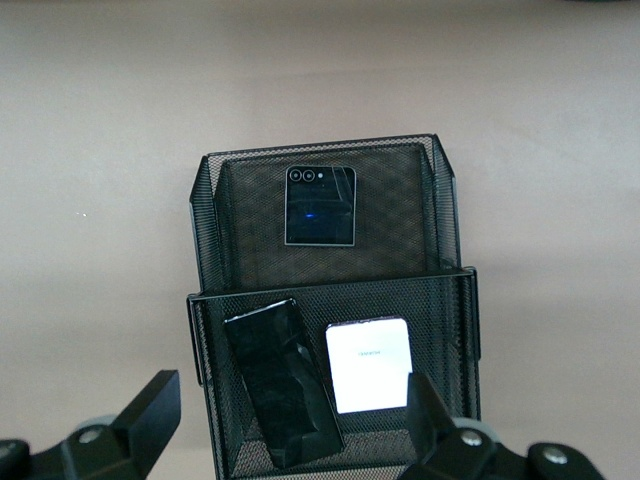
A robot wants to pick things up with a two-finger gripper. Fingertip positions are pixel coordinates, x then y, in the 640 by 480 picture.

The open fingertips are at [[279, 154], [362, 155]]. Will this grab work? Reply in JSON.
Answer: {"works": false, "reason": "slips"}

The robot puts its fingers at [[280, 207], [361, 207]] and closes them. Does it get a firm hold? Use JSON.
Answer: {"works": true}

